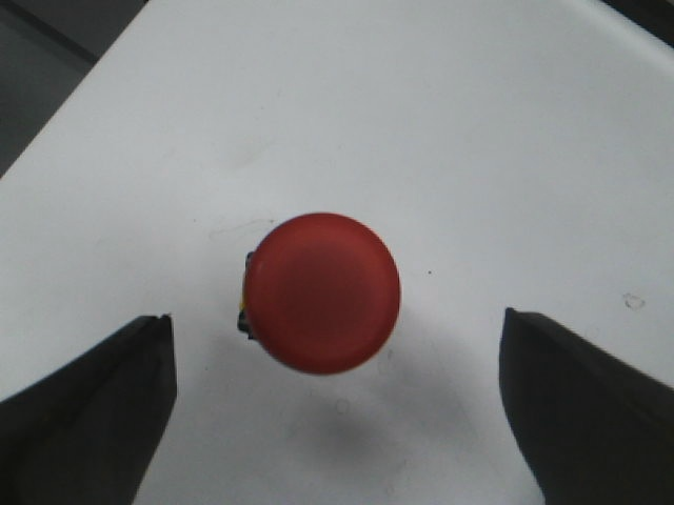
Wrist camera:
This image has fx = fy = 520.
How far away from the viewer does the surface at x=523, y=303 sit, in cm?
Roughly 21.0cm from the viewpoint.

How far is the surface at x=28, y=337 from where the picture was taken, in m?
The surface at x=28, y=337 sits about 0.182m away.

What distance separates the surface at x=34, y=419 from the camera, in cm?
The depth is 6.9cm.

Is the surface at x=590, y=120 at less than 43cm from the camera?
yes

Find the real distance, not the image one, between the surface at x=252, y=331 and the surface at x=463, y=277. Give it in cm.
Somewhere around 11.0cm.

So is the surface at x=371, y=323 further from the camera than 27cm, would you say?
no

